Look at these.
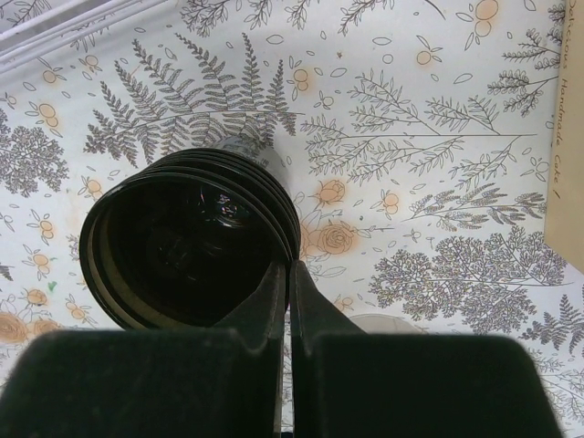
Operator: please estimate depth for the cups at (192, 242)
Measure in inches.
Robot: 7.9 inches
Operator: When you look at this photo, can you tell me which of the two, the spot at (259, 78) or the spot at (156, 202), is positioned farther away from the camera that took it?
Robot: the spot at (259, 78)
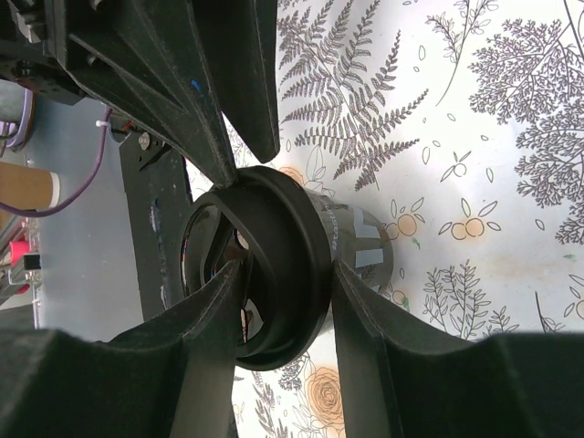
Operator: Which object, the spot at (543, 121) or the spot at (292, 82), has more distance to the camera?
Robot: the spot at (292, 82)
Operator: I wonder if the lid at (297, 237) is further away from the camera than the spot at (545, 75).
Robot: no
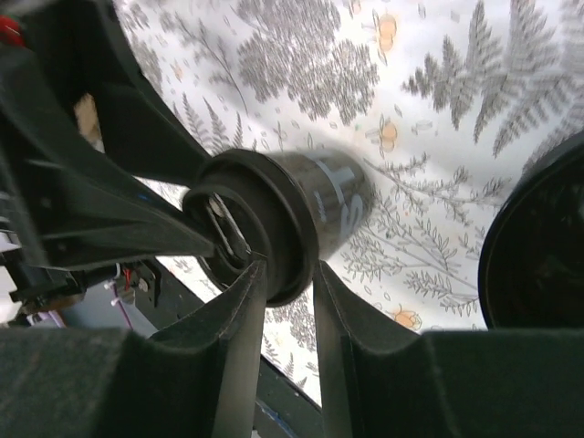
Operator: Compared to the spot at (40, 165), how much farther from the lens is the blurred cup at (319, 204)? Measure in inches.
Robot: 1.3 inches
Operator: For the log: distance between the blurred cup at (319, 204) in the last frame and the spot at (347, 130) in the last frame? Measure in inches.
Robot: 3.4 inches
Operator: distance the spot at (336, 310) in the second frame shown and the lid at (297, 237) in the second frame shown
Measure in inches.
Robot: 1.2 inches
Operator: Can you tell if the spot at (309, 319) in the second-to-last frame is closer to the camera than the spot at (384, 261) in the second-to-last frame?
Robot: yes
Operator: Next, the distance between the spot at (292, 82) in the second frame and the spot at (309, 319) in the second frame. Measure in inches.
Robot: 7.7 inches
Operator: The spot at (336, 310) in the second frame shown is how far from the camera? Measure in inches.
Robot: 4.9 inches
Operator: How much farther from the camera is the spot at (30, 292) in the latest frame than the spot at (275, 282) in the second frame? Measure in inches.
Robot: 11.1 inches
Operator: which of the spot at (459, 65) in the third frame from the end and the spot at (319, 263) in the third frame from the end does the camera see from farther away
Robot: the spot at (319, 263) in the third frame from the end
